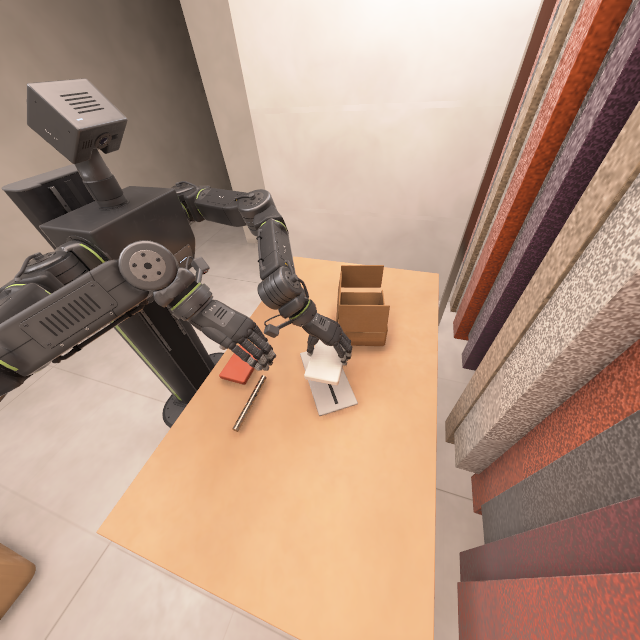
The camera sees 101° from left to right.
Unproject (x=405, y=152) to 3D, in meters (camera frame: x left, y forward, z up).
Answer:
(-0.473, 1.462, 0.926)

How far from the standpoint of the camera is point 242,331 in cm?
41.5

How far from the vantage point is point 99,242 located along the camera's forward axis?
0.573 m

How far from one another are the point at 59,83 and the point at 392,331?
0.905 m

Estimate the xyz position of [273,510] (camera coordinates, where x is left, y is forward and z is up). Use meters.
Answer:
(0.089, 0.505, -0.364)

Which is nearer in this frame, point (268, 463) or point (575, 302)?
point (575, 302)

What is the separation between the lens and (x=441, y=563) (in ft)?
3.288

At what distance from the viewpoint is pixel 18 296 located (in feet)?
1.438

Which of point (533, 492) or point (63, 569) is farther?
point (63, 569)

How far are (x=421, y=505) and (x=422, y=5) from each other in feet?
5.820

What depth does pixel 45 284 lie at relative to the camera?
19.37 inches

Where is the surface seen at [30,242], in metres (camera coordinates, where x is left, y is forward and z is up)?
(2.141, 1.955, 0.573)

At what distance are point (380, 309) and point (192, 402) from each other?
537mm

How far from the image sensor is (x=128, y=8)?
7.523ft

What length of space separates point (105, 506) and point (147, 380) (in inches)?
26.81

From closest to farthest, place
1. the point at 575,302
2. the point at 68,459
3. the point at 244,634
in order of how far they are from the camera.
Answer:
the point at 575,302 < the point at 244,634 < the point at 68,459

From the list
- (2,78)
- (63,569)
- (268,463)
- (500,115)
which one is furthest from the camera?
(2,78)

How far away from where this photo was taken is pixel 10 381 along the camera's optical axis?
315mm

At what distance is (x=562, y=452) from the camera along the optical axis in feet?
1.285

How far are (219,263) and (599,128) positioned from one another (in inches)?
105.09

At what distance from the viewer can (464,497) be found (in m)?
1.144

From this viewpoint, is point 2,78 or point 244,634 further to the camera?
point 2,78

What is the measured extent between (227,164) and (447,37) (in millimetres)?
1866
